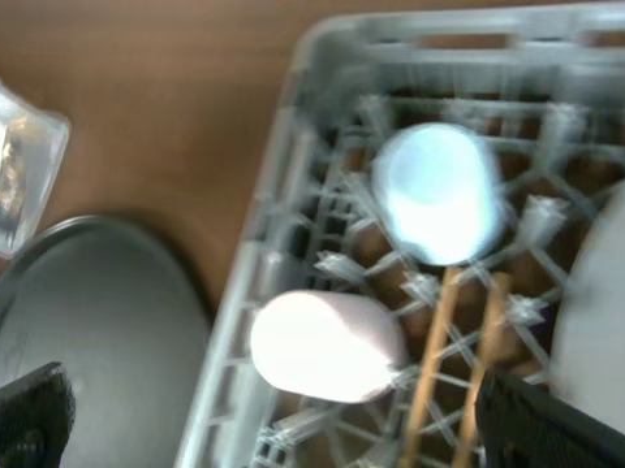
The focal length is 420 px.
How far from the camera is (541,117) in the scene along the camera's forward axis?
12.70 inches

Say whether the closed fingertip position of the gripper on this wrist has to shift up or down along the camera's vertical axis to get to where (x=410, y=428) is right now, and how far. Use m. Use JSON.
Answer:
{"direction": "down", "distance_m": 0.096}

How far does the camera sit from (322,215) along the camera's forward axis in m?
0.356

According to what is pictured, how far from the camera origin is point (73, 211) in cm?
48.7

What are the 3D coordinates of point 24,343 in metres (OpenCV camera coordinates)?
(-0.335, 0.128, 0.459)

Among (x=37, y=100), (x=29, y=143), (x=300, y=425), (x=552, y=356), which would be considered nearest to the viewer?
(x=552, y=356)

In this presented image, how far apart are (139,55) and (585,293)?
0.522m

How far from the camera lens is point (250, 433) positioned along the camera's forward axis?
312 millimetres

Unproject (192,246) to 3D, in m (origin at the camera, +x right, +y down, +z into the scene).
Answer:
(-0.121, 0.012, 0.415)

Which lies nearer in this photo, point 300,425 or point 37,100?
point 300,425

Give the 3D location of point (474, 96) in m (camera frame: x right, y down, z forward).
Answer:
(0.122, -0.104, 0.332)

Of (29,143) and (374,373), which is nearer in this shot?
(374,373)

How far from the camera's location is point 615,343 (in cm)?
26.7

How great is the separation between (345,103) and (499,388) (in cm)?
30.1

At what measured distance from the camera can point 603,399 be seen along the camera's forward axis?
263 mm

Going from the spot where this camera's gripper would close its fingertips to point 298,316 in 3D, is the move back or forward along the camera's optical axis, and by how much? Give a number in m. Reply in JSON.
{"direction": "forward", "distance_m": 0.151}

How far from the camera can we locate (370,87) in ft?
1.133

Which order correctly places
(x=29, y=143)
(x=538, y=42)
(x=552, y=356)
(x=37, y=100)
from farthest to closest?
1. (x=37, y=100)
2. (x=29, y=143)
3. (x=552, y=356)
4. (x=538, y=42)

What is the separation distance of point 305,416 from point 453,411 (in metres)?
0.106

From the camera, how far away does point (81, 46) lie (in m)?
0.559

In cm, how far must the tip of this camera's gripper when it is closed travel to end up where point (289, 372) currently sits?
15.2

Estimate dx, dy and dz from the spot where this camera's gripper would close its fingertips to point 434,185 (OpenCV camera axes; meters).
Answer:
(0.074, -0.061, 0.139)

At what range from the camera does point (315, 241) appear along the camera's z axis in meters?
0.352

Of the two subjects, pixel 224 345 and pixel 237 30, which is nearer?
pixel 224 345

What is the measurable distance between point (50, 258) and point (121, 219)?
0.362 feet

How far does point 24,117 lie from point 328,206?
1.257ft

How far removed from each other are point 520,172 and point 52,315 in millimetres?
485
